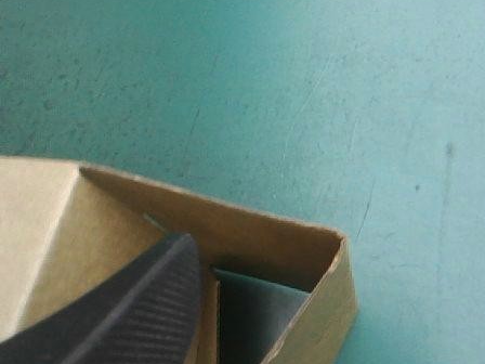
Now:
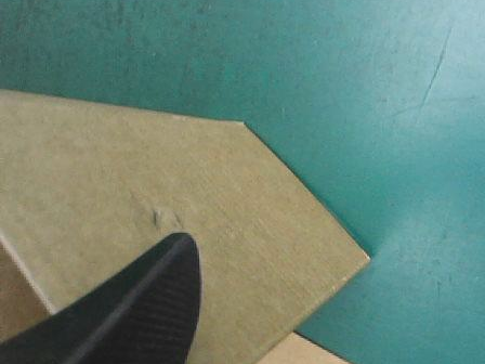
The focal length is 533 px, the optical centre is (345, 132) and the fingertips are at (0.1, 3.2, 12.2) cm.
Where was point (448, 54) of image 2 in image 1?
[373, 203]
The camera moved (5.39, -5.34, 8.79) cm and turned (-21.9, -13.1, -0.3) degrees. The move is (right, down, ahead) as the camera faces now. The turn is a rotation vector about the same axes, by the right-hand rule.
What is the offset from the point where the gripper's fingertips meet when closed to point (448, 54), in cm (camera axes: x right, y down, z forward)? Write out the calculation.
Same point in image 1: (373, 203)
Lens distortion: small
With the camera's turn undone = (373, 203) rotated by (21.9, 13.1, 0.3) degrees = (503, -6)
Shift in y = -6 - 54 = -60 px
Pixels from centre = -6 - 132 = -138 px
Depth = (focal length · move down - pixels from centre · move ahead) / shift = (533 · (-5.34) - (-138) · 8.79) / (-60) = (-2846.22 - (-1213.02)) / (-60) = -1633.2 / (-60) = 27.2 cm
Right of the camera = (x - centre x) · depth / focal length = (448 - 345) · 27.2 / 533 = 5.3 cm
Down from the camera = (y - centre y) · depth / focal length = (54 - 132) · 27.2 / 533 = -4.0 cm
From the fingertips = (right, down, depth) - fingertips = (5.3, -4.0, 27.2) - (0.1, 3.2, 12.2) = (5.2, -7.2, 15.0) cm
Would the fingertips close on that exact spot? no
